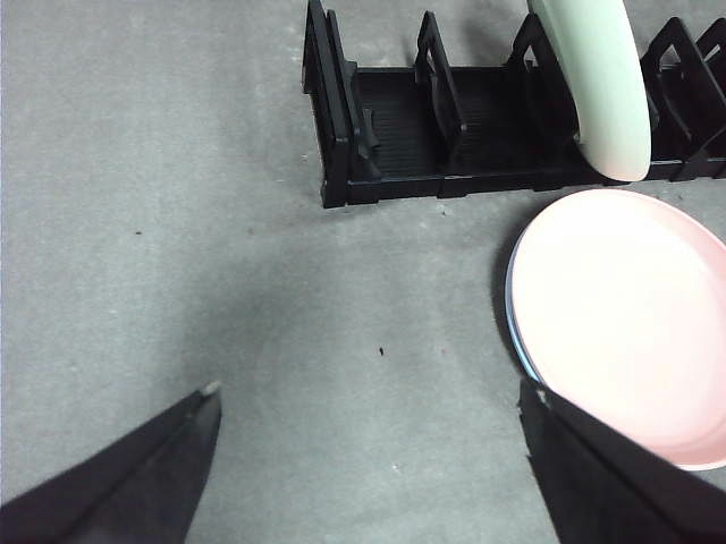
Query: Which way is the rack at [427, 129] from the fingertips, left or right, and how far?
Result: 4.3 cm right
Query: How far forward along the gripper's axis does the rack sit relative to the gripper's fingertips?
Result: 32.4 cm
